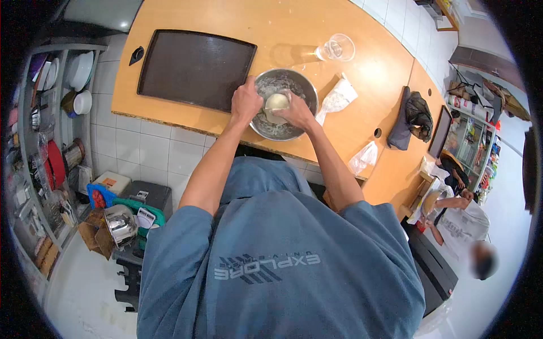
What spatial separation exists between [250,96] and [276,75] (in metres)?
0.13

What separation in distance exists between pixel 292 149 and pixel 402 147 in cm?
57.7

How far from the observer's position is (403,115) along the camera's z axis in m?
0.63

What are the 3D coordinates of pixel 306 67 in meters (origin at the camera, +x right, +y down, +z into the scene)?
(0.117, -0.351, 0.506)

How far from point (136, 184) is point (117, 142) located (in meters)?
0.43

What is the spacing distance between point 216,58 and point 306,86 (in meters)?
0.29

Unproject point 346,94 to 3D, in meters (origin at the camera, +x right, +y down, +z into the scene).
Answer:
(0.261, -0.268, 0.527)

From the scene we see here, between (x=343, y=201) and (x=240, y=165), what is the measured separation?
0.31 m

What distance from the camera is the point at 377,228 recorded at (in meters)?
0.27

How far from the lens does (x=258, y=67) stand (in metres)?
0.49

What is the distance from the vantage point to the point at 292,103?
43.7cm

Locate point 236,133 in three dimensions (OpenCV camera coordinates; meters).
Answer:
(-0.082, -0.086, 0.392)

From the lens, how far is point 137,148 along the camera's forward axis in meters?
1.14

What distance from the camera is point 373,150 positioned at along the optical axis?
670 mm

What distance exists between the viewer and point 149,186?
129.0 cm

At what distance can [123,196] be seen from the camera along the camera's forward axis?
3.238 feet

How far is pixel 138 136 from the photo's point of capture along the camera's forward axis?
1.11 metres

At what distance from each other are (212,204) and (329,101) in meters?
0.49
